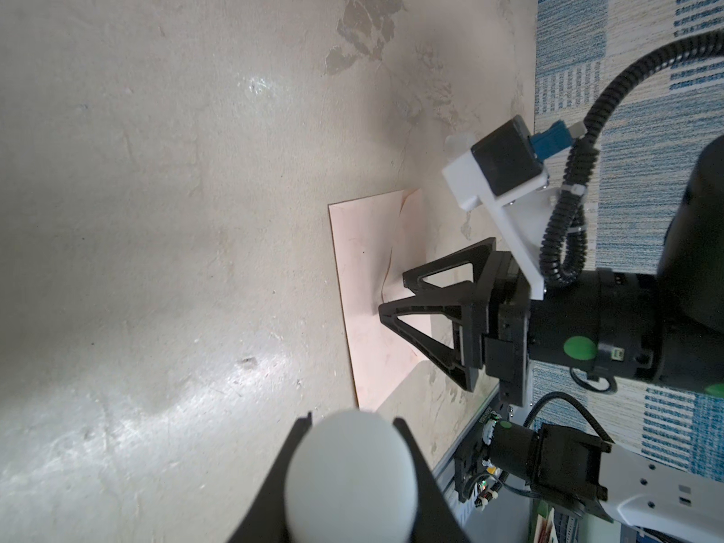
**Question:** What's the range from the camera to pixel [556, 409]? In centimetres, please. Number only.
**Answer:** 70.2

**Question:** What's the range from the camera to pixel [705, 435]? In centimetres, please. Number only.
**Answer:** 55.4

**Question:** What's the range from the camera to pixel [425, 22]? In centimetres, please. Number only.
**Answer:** 27.9

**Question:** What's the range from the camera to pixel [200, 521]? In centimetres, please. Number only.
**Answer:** 15.7

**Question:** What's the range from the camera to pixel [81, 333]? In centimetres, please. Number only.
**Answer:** 11.4

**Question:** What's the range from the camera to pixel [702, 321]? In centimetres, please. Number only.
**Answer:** 14.7

